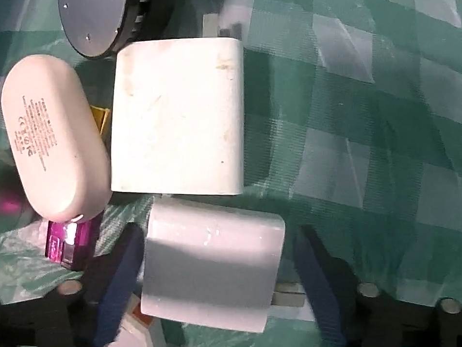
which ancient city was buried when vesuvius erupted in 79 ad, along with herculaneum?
pompeii
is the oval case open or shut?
it's shut
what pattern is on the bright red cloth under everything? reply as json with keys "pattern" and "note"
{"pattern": "checked", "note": "the cloth is green, not bright red"}
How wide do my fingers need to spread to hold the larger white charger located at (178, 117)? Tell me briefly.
To grasp the larger white charger located at (178, 117), the gripper must open about 48 mm.
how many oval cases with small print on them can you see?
just one
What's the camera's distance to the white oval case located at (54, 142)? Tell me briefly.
The white oval case located at (54, 142) appears at a camera distance of 97 mm.
